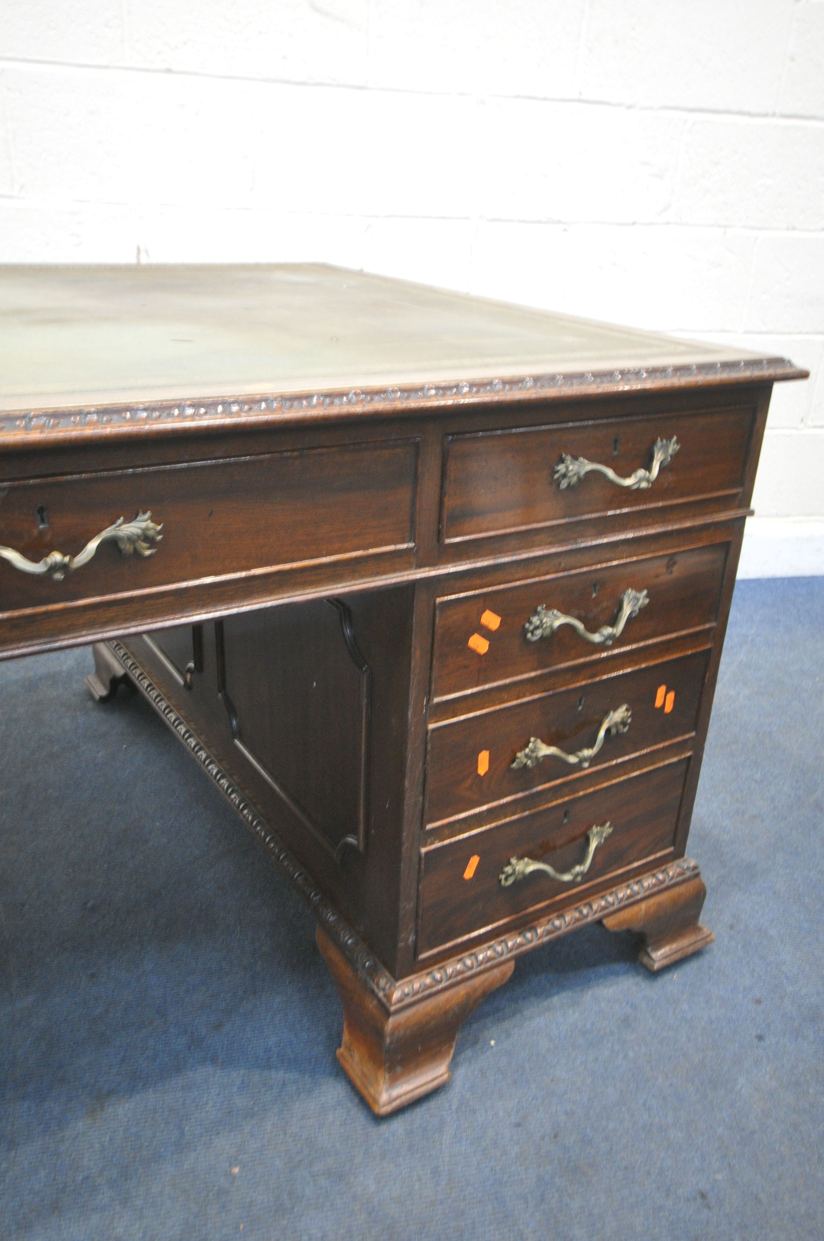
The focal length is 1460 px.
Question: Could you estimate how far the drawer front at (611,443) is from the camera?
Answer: 1.60 m

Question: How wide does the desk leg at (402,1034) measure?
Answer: 0.23 m

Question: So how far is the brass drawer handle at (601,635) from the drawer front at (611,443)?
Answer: 0.22 m

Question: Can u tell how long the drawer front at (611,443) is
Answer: 0.33 m

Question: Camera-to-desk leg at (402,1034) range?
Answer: 1.69 m

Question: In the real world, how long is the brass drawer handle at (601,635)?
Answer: 0.14 m

